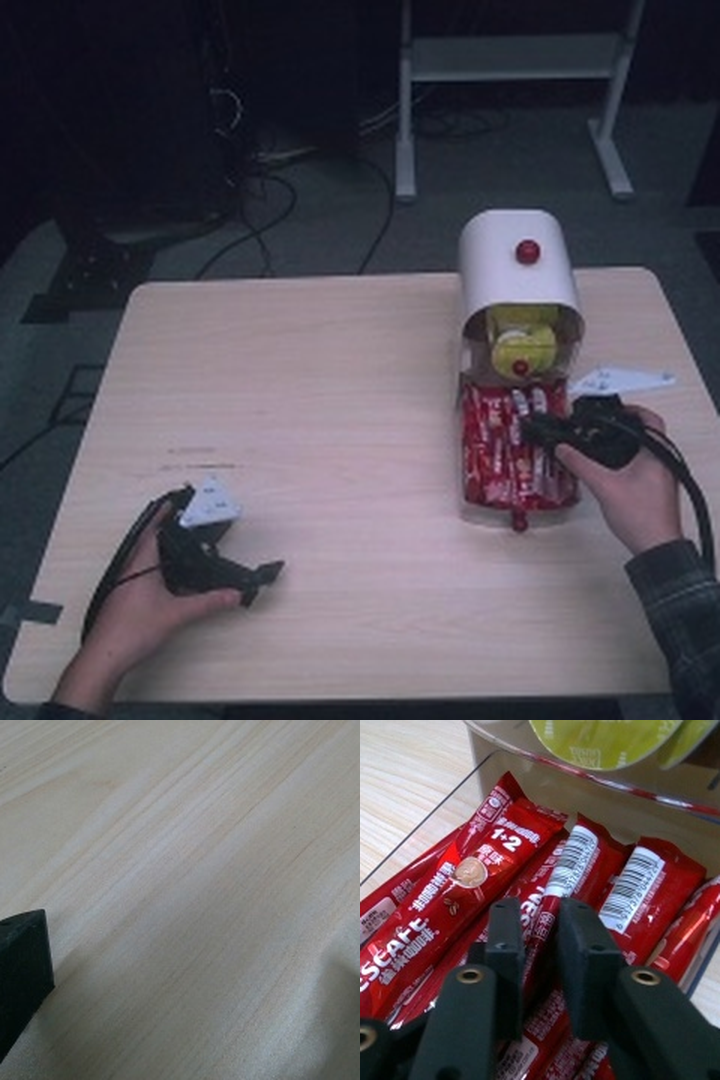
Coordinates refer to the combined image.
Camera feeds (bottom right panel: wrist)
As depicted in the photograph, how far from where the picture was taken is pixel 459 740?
0.327 m

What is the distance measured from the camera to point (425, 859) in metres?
0.137

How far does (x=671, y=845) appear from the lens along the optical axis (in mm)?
123

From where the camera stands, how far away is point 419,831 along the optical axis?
0.802 feet

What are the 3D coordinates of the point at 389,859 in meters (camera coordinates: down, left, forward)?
(-0.030, 0.109, 0.226)

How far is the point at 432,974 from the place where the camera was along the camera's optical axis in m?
0.117

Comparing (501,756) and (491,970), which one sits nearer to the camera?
(491,970)

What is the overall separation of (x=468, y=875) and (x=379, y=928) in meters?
0.042

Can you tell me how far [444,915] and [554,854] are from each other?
52mm

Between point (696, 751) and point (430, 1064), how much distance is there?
99mm

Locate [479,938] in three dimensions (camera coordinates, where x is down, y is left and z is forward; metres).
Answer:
(0.015, 0.023, 0.122)

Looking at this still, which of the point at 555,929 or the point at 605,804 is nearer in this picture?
the point at 555,929

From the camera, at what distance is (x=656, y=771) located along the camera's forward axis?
10.1cm

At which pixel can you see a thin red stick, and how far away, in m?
(539, 917), 0.095 m

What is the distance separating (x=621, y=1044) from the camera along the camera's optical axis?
0.215 ft

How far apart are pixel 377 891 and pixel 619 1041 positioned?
10.6 centimetres

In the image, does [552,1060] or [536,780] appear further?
[536,780]

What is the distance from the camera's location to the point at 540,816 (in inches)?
5.70
